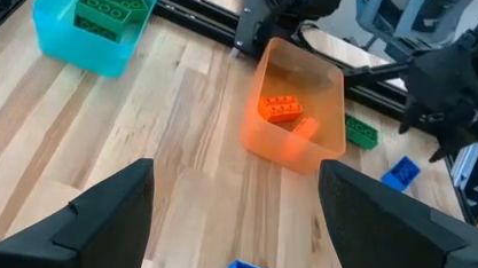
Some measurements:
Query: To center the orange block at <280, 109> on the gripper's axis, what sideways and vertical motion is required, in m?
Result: Move the gripper 0.088 m to the right and 0.120 m down.
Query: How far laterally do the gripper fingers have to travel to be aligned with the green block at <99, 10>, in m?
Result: Approximately 0.160 m to the left.
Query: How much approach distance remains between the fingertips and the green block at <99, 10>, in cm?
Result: I'd say 41.4 cm.
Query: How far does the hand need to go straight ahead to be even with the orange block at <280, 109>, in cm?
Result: I'd say 40.4 cm.
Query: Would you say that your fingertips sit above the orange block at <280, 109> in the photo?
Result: No.
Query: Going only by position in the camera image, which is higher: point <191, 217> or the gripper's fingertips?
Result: In the camera image, the gripper's fingertips appear higher than point <191, 217>.
